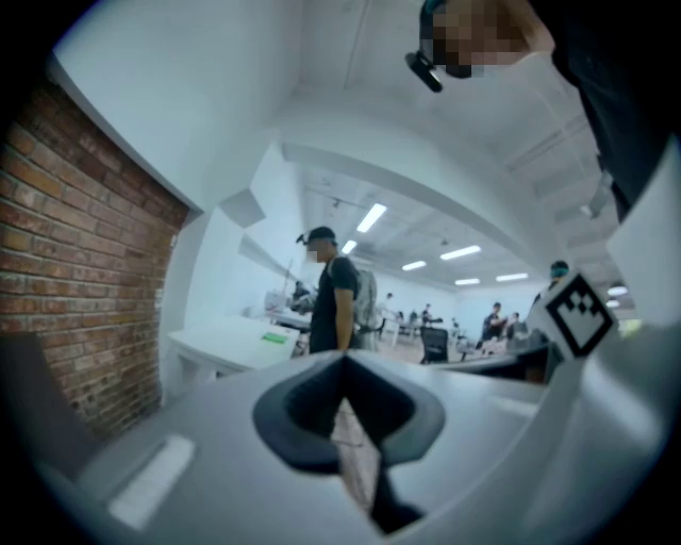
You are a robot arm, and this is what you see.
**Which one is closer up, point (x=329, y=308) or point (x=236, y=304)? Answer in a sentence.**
I'd say point (x=329, y=308).

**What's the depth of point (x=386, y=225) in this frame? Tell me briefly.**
Roughly 3.62 m from the viewpoint.

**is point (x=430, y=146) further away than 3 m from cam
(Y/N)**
N

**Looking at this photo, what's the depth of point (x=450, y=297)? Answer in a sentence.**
That's 4.57 m.

